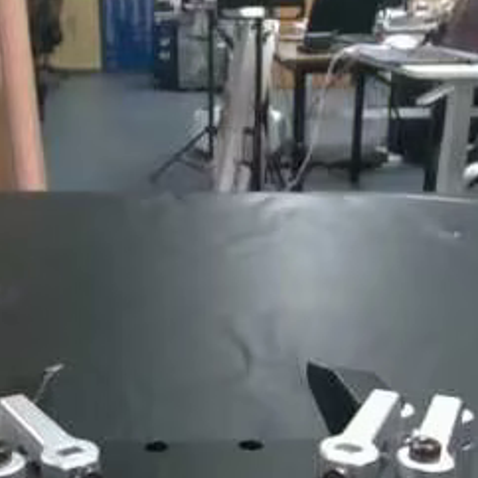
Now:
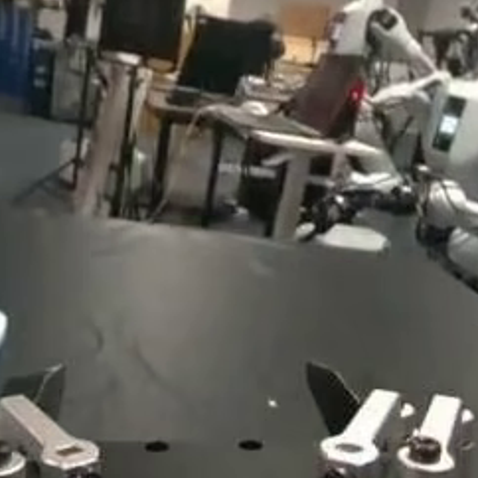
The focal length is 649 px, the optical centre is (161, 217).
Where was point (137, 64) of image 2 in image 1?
[261, 16]
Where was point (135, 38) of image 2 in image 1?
out of view
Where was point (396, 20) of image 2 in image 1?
out of view
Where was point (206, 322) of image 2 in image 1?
[383, 319]
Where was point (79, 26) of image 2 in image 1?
out of view
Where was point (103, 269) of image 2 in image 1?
[243, 258]
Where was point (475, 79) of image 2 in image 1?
out of view
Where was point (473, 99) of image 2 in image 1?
out of view
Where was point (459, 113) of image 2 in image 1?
out of view
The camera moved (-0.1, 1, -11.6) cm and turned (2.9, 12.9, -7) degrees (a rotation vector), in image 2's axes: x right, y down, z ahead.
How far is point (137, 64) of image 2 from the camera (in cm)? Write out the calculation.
In image 1: (261, 16)
Lens distortion: small
Without the rotation = (261, 16) rotated by (-2.9, -12.9, 7) degrees = (135, 58)
Parallax in y = 58 - 64 = -6 px, too small to triangulate
Estimated depth ≈ 253.3 cm
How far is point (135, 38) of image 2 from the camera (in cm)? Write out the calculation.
In image 1: out of view, so can't triangulate
Estimated depth ≈ 241.5 cm
